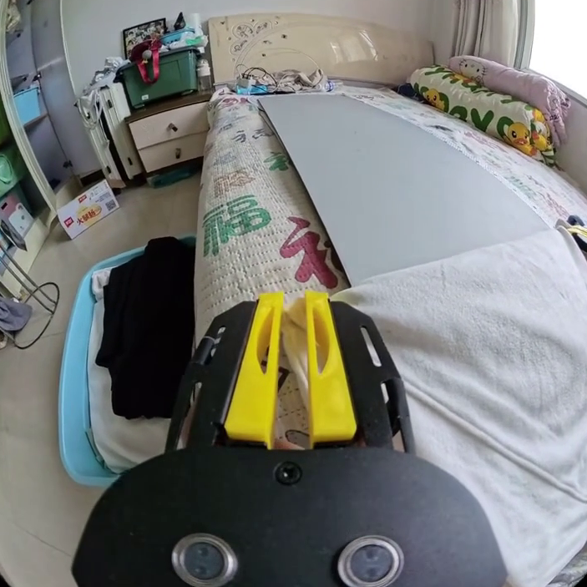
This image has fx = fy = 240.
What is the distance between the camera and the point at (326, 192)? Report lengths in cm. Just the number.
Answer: 43.5
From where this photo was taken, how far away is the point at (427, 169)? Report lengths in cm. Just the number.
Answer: 52.6
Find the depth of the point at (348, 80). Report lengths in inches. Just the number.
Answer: 85.7
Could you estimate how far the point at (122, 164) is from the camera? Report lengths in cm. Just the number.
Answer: 182.9
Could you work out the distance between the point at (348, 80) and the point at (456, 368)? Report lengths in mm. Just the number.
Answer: 3442
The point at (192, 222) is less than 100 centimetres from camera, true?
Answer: no
